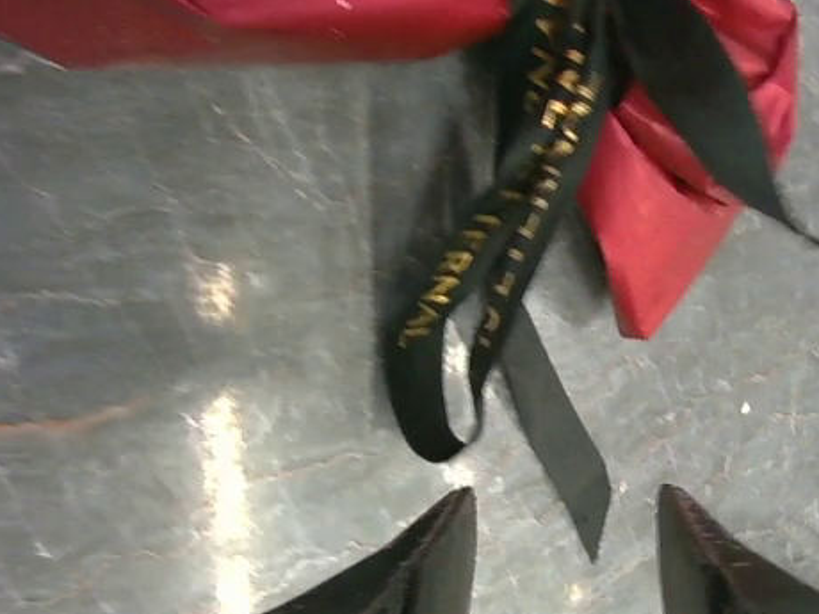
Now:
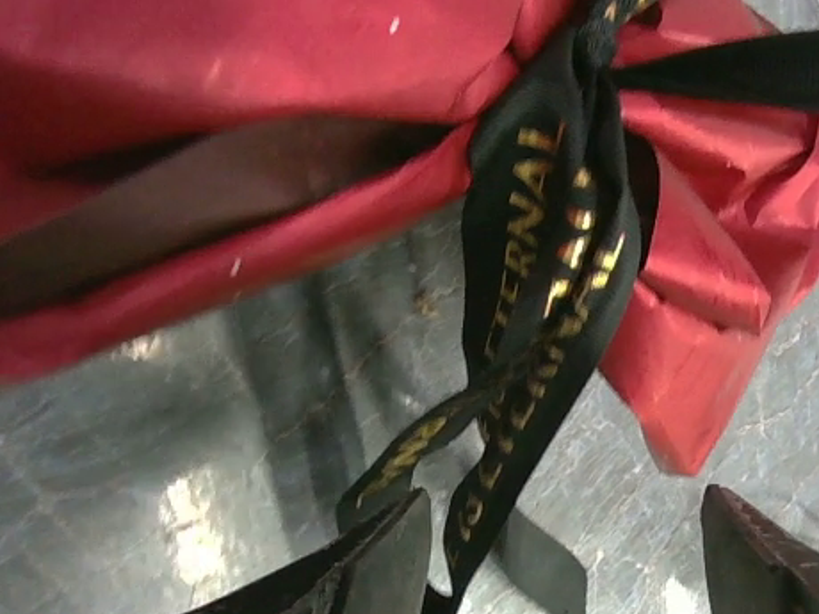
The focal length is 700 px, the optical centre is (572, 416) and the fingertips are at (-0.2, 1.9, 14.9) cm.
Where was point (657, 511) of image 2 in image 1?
[683, 465]
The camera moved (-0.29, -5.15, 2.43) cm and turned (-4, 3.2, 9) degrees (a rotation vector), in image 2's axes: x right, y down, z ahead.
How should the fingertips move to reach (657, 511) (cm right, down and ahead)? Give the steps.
Match in image 1: (683, 465)
Lens distortion: small
Without the rotation = (683, 465) rotated by (4, -3.2, -9) degrees = (646, 401)
Parallax in y = 401 - 511 = -110 px
Pixels from centre = 401 - 416 = -15 px
Depth = (focal length * move down - pixels from centre * move ahead) / parallax = (700 * (-5.15) - (-15) * 2.43) / (-110) = (-3605 - (-36.45)) / (-110) = -3568.55 / (-110) = 32.4 cm
Right of the camera = (x - centre x) * depth / focal length = (657 - 572) * 32.4 / 700 = 3.9 cm
Down from the camera = (y - centre y) * depth / focal length = (511 - 416) * 32.4 / 700 = 4.4 cm
From the fingertips = (right, down, depth) - fingertips = (3.9, 4.4, 32.4) - (-0.2, 1.9, 14.9) = (4.1, 2.5, 17.5) cm
Is that point where the fingertips would close? no
